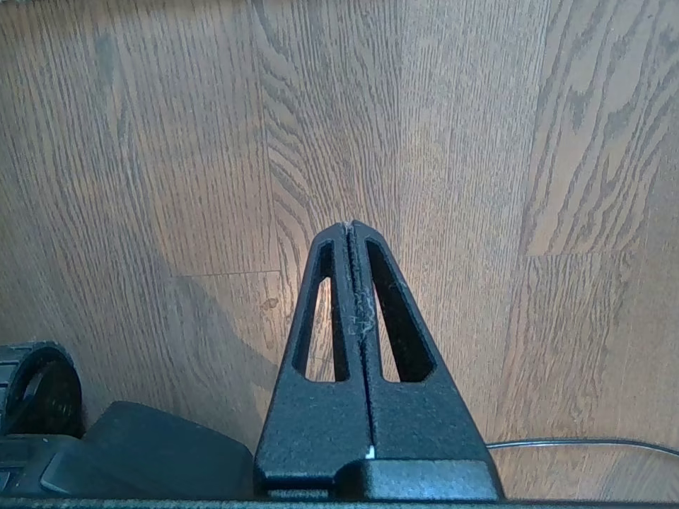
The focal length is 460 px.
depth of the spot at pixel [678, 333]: 54 centimetres
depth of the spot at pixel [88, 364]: 52 centimetres
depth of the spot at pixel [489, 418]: 57 centimetres
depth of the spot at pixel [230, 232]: 46 centimetres
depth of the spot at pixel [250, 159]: 43 centimetres
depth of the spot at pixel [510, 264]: 49 centimetres
